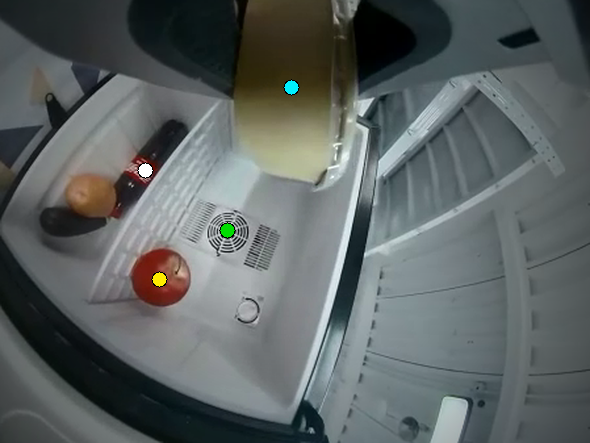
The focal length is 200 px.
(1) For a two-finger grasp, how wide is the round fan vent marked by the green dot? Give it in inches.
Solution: About 3.2 inches across.
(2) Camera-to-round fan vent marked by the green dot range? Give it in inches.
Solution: It's about 14.7 inches away.
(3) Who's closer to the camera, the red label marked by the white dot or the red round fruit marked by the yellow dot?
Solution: The closer one is the red round fruit.
